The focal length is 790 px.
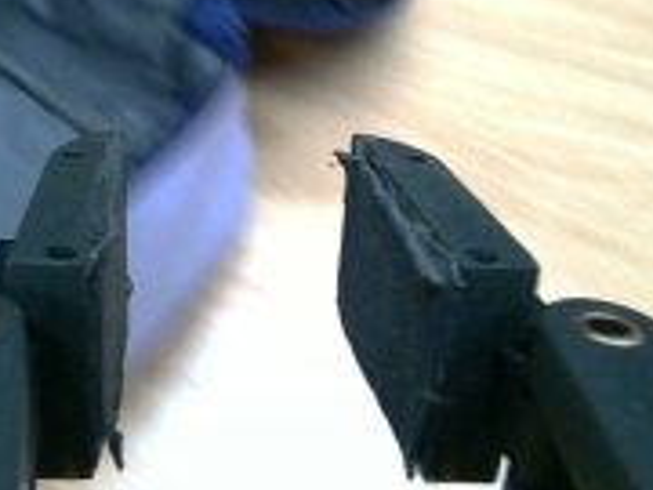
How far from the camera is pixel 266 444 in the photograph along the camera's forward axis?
16.2 cm

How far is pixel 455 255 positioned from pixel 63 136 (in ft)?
0.45

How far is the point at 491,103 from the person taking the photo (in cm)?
23.6

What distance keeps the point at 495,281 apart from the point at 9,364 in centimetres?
4.3

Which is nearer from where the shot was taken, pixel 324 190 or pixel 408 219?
pixel 408 219

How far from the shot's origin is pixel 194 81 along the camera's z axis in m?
0.18

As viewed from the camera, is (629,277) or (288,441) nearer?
(288,441)

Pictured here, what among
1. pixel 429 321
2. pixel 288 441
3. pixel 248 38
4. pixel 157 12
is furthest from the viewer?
pixel 248 38

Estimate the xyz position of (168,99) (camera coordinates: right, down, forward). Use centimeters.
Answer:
(-3.9, -3.6, 19.0)

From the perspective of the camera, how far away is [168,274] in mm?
160

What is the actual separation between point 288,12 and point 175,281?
7.6 centimetres

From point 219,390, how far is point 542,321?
0.10m

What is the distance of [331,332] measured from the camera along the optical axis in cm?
18.1

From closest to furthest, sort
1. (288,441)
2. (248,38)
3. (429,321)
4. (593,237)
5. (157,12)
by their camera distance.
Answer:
(429,321), (288,441), (157,12), (593,237), (248,38)

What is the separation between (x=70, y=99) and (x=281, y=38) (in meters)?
0.07

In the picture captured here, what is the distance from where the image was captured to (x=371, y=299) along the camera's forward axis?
0.09 meters

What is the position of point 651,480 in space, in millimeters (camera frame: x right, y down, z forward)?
(20, 15, 57)

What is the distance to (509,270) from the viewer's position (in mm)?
74

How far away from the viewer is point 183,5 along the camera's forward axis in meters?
0.19

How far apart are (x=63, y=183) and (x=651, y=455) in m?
0.06

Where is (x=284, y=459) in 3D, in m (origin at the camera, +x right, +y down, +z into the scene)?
(-0.009, 0.042, 0.162)

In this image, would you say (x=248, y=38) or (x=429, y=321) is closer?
(x=429, y=321)

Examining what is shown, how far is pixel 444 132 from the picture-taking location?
0.741 feet
